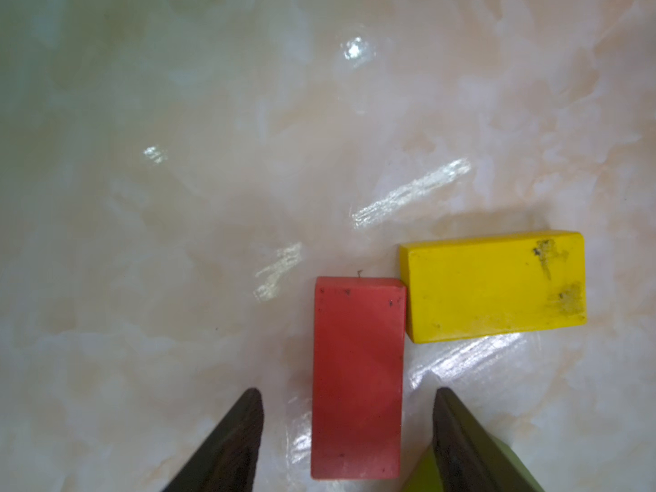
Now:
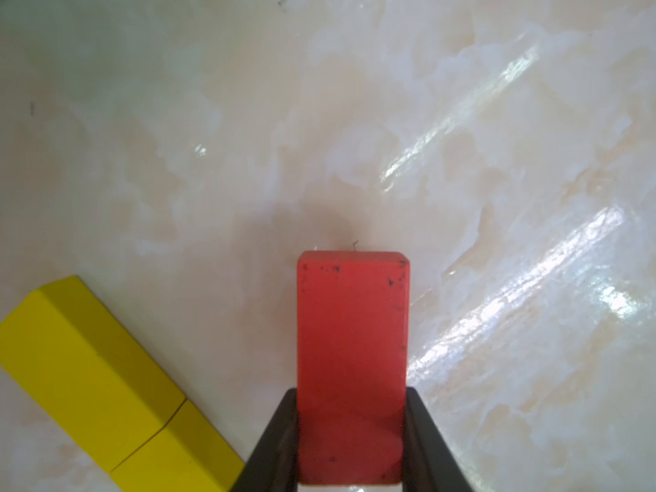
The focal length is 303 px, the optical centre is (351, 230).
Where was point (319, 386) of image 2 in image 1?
moved
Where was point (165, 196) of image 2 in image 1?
out of view
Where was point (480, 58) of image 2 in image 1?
[83, 343]
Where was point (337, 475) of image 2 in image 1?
moved
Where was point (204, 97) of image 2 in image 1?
out of view
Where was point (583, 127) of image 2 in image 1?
[172, 421]
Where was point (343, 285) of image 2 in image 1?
moved
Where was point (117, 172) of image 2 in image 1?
out of view
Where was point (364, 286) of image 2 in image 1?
moved
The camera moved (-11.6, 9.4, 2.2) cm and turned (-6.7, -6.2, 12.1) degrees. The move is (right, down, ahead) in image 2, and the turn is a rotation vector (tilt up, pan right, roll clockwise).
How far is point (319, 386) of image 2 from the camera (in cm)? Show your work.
In image 1: it moved, so can't triangulate
Estimated depth: about 7.9 cm
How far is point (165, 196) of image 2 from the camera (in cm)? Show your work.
In image 1: out of view, so can't triangulate
Estimated depth: about 10.8 cm
